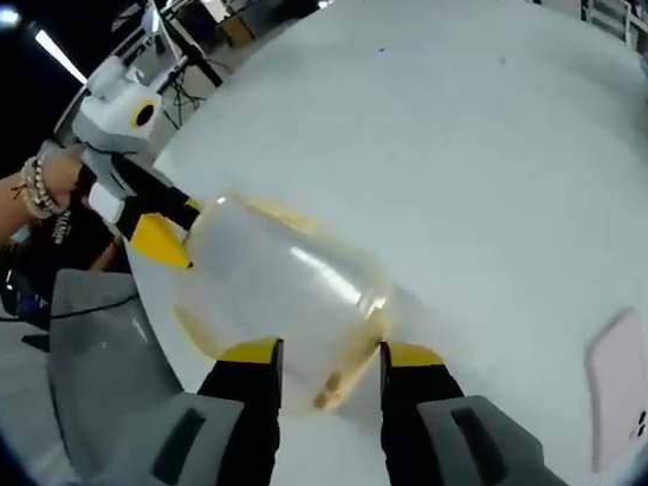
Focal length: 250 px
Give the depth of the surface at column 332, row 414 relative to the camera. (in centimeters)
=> The depth is 16.9 cm.
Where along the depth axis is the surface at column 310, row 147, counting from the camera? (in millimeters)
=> Its depth is about 298 mm.
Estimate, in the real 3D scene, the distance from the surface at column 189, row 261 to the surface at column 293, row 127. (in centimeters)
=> It's about 25.3 cm.
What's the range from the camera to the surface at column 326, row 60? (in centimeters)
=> That's 39.3 cm.
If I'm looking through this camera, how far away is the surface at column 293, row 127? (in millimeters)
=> 331 mm from the camera.
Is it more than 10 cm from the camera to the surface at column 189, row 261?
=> Yep.
